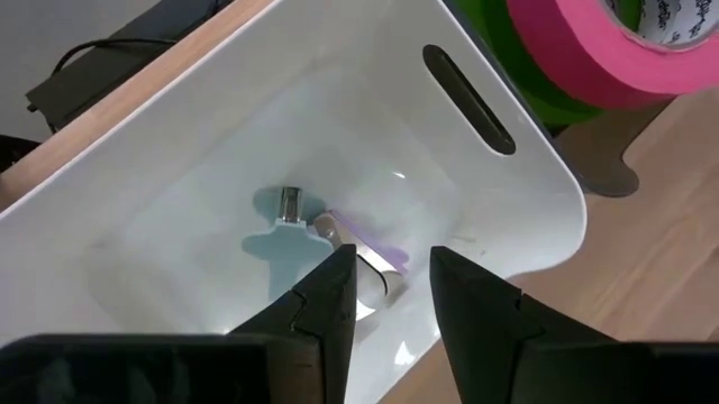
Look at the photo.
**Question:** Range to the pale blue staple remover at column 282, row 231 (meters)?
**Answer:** 0.15 meters.

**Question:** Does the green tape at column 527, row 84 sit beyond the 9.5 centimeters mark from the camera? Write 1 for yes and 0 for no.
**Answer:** 1

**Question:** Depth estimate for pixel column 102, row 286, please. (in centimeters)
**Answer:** 18 centimeters.

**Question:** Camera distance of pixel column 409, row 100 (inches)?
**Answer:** 7 inches.

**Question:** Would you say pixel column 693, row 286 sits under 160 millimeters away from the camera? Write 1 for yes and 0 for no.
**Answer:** 0

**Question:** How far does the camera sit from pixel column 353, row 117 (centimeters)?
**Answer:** 20 centimeters.

